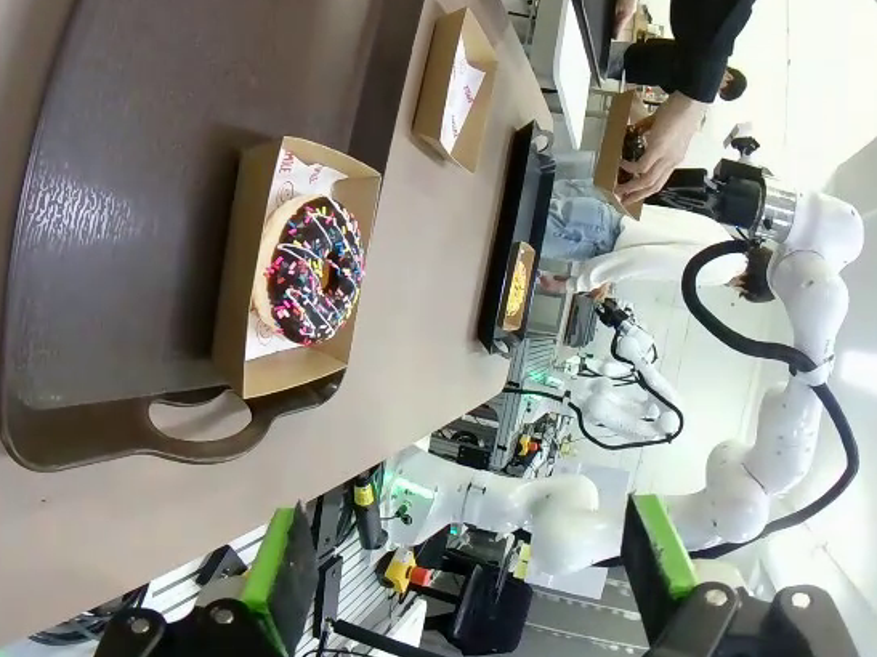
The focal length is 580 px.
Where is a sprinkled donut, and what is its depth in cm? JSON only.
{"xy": [311, 255], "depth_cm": 33.3}
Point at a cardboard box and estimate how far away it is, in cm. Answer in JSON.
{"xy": [282, 370], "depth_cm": 34.7}
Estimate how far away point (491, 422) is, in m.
2.702
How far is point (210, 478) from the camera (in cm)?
33.6
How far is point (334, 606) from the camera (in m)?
0.915
